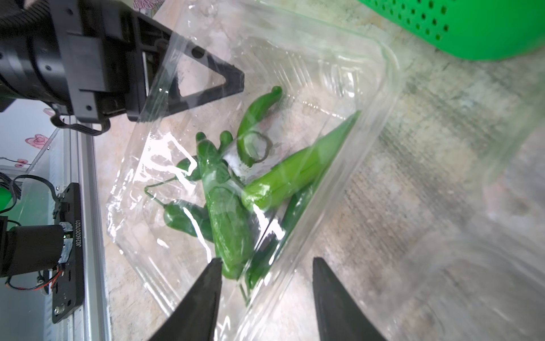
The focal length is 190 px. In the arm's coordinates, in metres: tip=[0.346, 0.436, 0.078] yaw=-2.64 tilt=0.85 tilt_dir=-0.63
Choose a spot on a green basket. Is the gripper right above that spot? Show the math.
Green basket: at (479, 30)
Spot straight below the gripper: (302, 254)
Offset right in the picture ≈ 0.113 m
Offset up in the picture ≈ 0.114 m
Picture right, in the arm's axes = (cos(yaw), sin(yaw)) = (cos(-2.64), sin(-2.64)) = (-0.877, -0.481)
Picture up, in the arm's axes = (-sin(yaw), cos(yaw)) = (0.481, -0.877)
Move = offset right × picture right + offset up × picture up = 0.113 × (-0.877, -0.481) + 0.114 × (0.481, -0.877) = (-0.044, -0.154) m
Goal = tip + move = (0.346, 0.436) + (-0.044, -0.154) = (0.302, 0.282) m
Length of the move = √((-0.044)² + (-0.154)²) = 0.160 m
Lined up (within 0.02 m)? 0.160 ≥ 0.02, so no
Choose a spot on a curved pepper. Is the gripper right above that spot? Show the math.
Curved pepper: at (256, 111)
Spot straight below the gripper: (302, 254)
Offset right in the picture ≈ -0.028 m
Offset up in the picture ≈ 0.110 m
Picture right, in the arm's axes = (cos(yaw), sin(yaw)) = (cos(-2.64), sin(-2.64)) = (-0.877, -0.481)
Picture up, in the arm's axes = (-sin(yaw), cos(yaw)) = (0.481, -0.877)
Move = offset right × picture right + offset up × picture up = -0.028 × (-0.877, -0.481) + 0.110 × (0.481, -0.877) = (0.077, -0.083) m
Goal = tip + move = (0.346, 0.436) + (0.077, -0.083) = (0.423, 0.353) m
Length of the move = √(0.077² + (-0.083)²) = 0.113 m
Lined up (within 0.02 m)? 0.113 ≥ 0.02, so no
